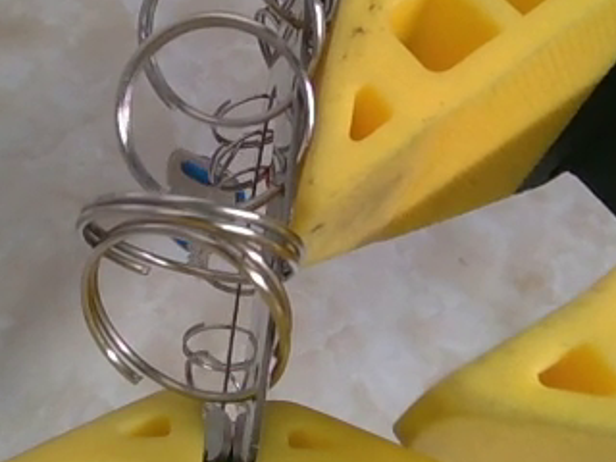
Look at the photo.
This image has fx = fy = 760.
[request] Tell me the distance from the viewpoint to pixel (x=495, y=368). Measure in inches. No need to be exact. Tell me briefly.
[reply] In this image, the depth of pixel (x=495, y=368) is roughly 3 in.
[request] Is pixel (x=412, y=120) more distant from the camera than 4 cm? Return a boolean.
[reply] true
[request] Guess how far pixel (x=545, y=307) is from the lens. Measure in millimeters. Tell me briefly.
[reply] Along the camera's viewing axis, pixel (x=545, y=307) is 414 mm out.
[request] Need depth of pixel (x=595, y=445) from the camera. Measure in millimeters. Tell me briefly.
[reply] The range from the camera to pixel (x=595, y=445) is 74 mm.
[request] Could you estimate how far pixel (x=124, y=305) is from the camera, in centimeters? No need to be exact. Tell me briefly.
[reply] In camera coordinates, pixel (x=124, y=305) has a depth of 33 cm.
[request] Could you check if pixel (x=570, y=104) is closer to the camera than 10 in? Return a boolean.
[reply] true
